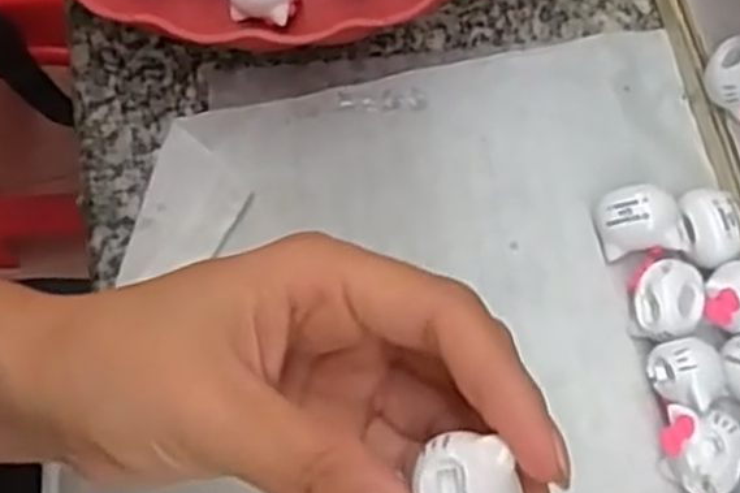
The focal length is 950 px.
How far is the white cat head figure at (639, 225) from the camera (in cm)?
31.0
